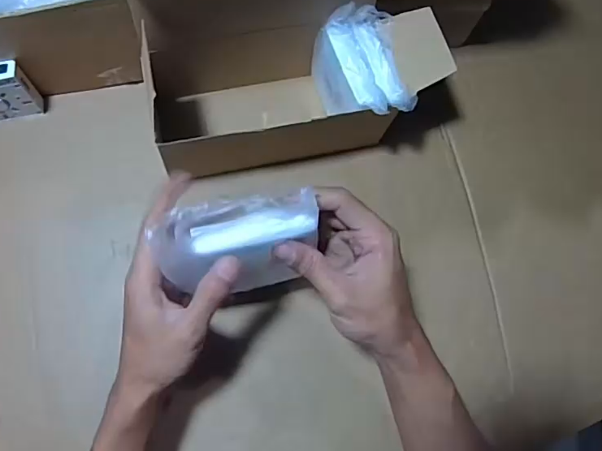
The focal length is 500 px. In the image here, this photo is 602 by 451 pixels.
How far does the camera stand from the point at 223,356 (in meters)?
0.45

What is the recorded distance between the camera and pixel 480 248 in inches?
19.62

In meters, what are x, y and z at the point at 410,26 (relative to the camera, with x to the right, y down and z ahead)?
(0.105, -0.178, 0.426)

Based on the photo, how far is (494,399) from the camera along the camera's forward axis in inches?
18.26

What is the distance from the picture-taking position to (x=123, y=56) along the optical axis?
1.465ft

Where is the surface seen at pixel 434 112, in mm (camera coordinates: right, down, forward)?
(149, -120, 526)

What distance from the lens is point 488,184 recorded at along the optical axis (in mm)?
517

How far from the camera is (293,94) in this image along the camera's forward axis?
1.661 feet

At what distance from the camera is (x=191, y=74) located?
463 millimetres

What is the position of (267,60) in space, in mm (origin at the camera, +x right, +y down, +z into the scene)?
(-30, -161, 470)

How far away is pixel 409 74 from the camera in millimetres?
418

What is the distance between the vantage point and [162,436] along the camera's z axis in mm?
419
